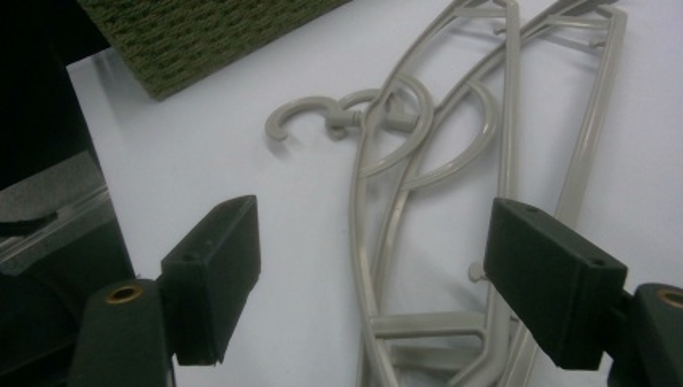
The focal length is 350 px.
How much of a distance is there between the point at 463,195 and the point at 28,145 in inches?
56.36

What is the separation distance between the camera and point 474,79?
278mm

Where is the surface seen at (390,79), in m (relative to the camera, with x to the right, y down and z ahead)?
(0.044, -0.100, 0.309)

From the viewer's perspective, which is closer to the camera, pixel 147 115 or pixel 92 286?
pixel 92 286

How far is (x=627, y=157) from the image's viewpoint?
218 millimetres

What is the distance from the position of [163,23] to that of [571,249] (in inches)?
15.00

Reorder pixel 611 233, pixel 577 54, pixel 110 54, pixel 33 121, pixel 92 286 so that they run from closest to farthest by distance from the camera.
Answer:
pixel 611 233, pixel 577 54, pixel 92 286, pixel 110 54, pixel 33 121

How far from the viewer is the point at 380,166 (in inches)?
9.60

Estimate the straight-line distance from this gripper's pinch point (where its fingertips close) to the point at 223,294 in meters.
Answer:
0.053

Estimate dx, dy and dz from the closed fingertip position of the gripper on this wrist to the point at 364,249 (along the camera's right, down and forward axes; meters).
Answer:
(0.006, 0.027, 0.100)

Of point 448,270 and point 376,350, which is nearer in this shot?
point 376,350

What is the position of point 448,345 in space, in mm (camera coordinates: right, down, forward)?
(53, 76, 173)

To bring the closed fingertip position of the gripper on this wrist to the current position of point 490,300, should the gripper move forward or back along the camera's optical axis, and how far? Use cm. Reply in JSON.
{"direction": "forward", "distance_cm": 4.8}

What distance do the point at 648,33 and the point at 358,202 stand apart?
0.282m

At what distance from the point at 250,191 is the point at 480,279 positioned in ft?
0.559

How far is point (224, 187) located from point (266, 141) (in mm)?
55

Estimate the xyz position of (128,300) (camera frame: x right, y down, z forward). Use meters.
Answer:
(-0.039, 0.020, 0.063)

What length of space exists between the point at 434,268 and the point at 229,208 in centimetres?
14.0

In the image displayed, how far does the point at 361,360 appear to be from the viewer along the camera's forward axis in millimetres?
172

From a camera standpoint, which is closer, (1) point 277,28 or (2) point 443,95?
(2) point 443,95

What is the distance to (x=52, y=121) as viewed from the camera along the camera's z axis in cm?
111.8

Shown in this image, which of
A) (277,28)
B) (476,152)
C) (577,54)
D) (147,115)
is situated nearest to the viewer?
(476,152)

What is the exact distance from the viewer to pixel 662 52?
269 millimetres

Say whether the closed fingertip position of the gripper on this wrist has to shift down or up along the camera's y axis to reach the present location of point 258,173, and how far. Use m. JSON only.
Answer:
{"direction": "up", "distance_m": 0.022}

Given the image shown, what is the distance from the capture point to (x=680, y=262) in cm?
17.5

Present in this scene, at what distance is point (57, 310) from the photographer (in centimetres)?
29.3

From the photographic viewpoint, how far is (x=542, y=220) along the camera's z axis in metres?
0.085
